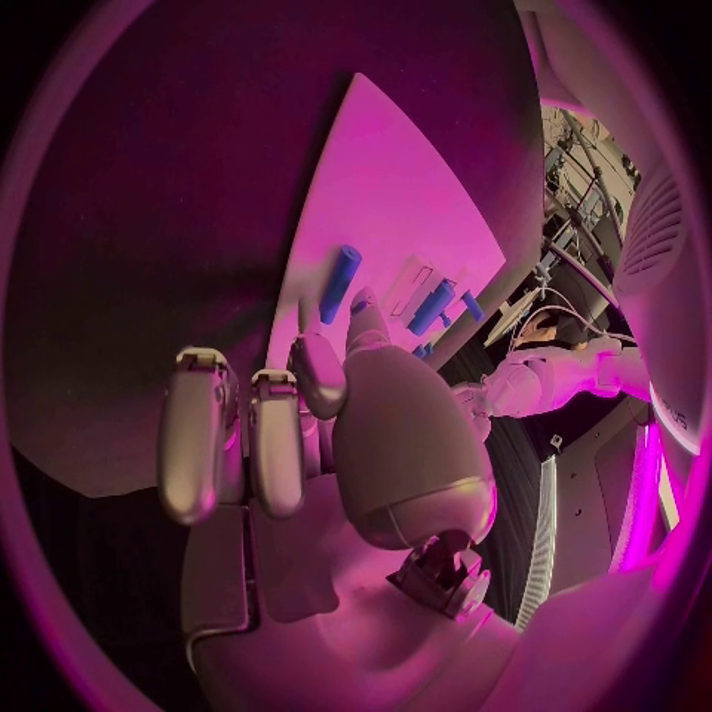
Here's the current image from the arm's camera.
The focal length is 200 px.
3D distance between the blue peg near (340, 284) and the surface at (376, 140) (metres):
0.074
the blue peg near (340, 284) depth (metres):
0.128
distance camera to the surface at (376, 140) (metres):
0.081
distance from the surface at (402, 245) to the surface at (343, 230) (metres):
0.061
